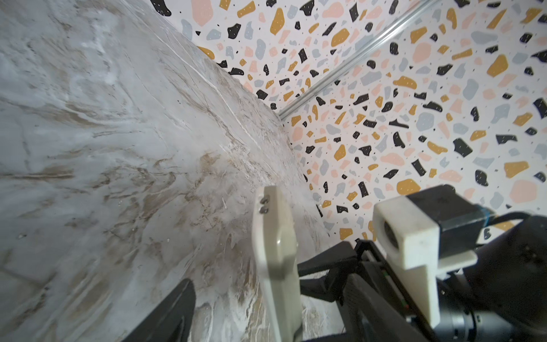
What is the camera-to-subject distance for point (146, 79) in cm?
29.0

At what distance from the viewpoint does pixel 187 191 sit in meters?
0.26

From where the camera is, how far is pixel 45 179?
153mm

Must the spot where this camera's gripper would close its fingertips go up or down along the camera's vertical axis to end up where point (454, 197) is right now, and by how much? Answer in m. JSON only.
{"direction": "up", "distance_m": 0.041}

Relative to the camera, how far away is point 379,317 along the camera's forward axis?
6.8 centimetres

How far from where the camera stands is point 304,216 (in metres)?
0.58

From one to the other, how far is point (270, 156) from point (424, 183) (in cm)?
52.5

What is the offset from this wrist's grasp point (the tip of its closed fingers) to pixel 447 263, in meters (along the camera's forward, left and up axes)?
(0.019, -0.106, 0.005)

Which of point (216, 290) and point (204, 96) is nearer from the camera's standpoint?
point (216, 290)

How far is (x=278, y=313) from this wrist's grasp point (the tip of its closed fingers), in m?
0.03

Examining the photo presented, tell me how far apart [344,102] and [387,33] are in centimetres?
25.1

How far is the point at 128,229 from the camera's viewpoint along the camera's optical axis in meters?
0.18

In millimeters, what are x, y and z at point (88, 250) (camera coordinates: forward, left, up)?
(156, 147, -53)

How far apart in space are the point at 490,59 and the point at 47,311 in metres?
1.03

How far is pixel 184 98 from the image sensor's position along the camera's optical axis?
0.35 meters

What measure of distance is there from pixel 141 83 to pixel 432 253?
36.5 cm

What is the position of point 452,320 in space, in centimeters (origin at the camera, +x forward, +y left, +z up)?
(14.8, -14.2, -10.2)

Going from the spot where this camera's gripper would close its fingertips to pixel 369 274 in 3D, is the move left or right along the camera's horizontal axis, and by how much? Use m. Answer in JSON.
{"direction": "right", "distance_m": 0.085}

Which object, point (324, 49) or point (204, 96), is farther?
point (324, 49)

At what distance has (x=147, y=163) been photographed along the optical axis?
232 millimetres

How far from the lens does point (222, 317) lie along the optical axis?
8.86 inches

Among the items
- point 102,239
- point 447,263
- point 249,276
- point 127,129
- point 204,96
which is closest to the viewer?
point 447,263

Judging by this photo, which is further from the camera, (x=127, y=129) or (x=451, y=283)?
(x=127, y=129)

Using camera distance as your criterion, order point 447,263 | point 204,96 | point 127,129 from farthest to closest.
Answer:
point 204,96
point 127,129
point 447,263

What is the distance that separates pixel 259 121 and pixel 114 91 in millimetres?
411

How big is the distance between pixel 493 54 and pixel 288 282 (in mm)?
921

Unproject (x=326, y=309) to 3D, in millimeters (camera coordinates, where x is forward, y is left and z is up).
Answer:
(444, -132, -279)
